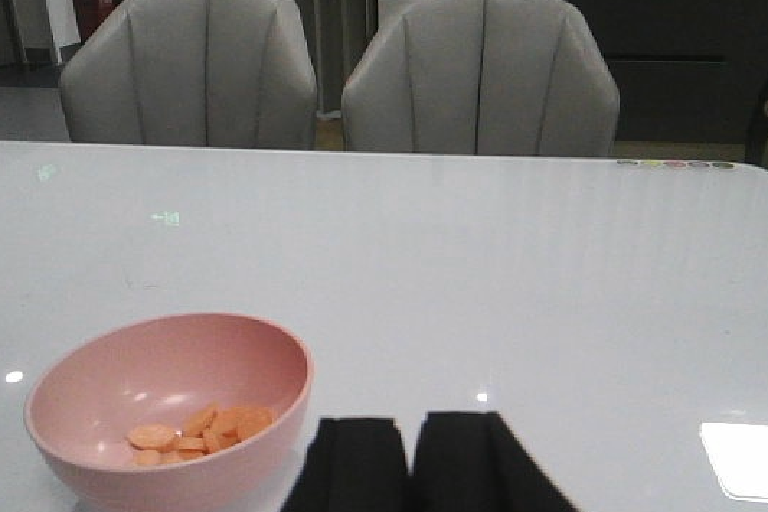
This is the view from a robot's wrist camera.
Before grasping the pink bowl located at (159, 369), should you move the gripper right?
No.

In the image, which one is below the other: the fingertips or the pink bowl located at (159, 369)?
The fingertips.

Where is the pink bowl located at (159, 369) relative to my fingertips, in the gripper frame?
Left by 13.9 cm, down by 12.2 cm, forward by 26.1 cm.

